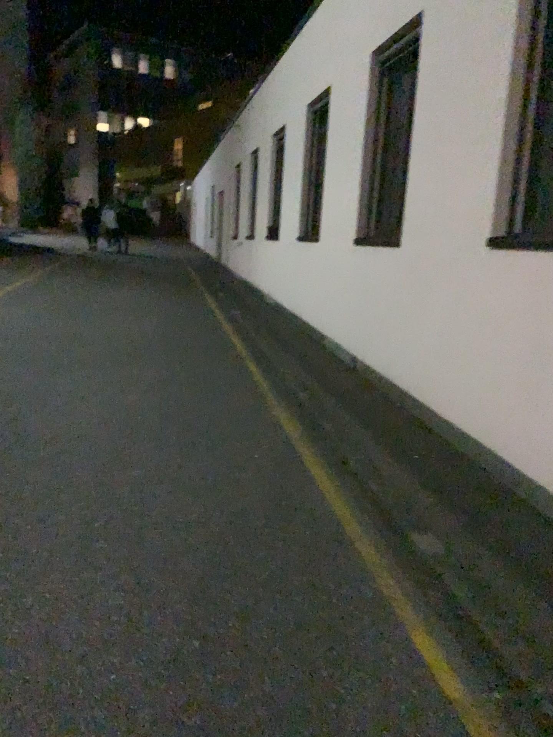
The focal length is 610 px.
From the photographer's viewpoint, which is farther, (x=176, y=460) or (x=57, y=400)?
(x=57, y=400)

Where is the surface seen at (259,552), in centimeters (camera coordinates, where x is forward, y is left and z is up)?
(260, 7, -82)

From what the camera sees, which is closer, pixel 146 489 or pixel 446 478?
pixel 146 489

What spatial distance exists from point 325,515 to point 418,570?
22.4 inches

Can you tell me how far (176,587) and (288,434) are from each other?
1865 millimetres

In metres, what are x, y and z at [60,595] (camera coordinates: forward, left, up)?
(2.18, 0.76, -0.84)

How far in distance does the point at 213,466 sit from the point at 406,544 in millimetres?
1185

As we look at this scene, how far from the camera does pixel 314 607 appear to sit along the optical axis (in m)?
2.27

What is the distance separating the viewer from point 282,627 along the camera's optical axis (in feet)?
7.00

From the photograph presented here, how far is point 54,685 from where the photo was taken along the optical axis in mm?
1775

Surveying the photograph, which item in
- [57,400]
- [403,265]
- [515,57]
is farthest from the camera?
[403,265]

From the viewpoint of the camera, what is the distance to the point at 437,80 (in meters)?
4.45

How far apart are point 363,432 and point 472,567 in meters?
1.64

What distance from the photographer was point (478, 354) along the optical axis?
3.73 m

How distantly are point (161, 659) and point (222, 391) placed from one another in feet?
9.85

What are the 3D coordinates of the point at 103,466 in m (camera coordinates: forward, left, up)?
(3.29, 0.92, -0.57)

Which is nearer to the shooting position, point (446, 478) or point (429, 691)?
point (429, 691)

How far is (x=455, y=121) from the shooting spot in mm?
4133

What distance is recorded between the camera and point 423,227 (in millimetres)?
4539

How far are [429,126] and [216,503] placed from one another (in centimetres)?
321

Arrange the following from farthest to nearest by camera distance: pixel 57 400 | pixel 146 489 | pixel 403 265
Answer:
pixel 403 265 > pixel 57 400 > pixel 146 489

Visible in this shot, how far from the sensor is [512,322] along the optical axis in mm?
3383

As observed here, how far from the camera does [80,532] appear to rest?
8.54 feet
